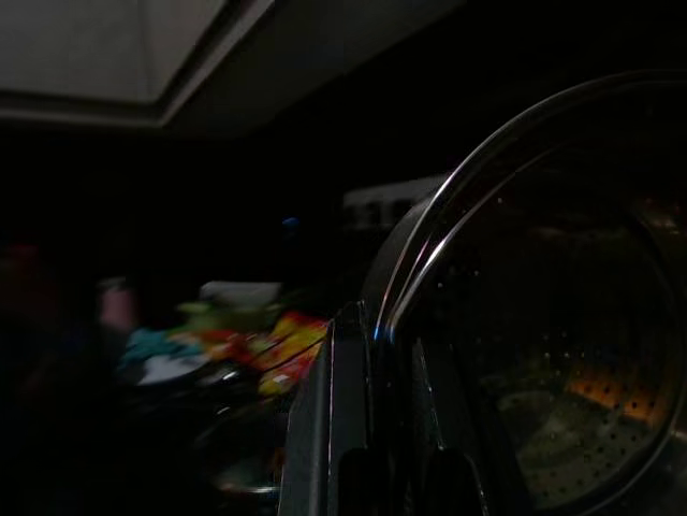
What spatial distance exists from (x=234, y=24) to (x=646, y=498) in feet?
1.976

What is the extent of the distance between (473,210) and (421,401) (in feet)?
0.143

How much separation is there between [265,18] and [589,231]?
47.4cm

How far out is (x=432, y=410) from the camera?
7.1 centimetres

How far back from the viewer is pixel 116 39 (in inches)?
32.25

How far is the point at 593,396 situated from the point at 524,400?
0.087 feet

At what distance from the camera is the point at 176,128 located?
0.928m

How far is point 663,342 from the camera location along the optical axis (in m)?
0.159

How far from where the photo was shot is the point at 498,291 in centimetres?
15.0

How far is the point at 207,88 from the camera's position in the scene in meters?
0.745

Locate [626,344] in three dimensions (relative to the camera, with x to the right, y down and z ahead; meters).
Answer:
(0.105, 0.036, 0.163)

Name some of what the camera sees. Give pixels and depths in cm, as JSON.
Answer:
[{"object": "strainer", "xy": [538, 355], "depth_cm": 16.2}]

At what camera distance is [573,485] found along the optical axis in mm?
153

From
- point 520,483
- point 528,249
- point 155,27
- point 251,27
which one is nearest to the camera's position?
point 520,483

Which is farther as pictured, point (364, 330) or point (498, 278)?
point (498, 278)

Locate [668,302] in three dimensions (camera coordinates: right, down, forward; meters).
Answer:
(0.117, 0.020, 0.158)

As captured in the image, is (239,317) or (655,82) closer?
(655,82)

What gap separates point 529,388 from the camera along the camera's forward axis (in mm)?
161
